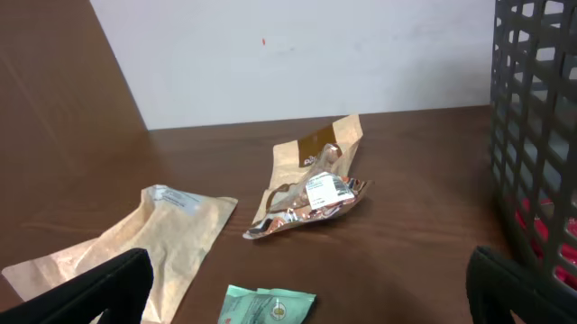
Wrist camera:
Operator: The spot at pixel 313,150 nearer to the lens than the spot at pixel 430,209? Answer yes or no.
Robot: no
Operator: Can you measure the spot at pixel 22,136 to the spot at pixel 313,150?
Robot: 47.7 centimetres
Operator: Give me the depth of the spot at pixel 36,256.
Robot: 39.4 centimetres
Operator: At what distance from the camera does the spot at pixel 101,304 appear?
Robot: 7.1 centimetres
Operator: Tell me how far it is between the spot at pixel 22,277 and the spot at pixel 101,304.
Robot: 30.1 centimetres
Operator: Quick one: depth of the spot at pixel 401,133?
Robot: 51.2 centimetres
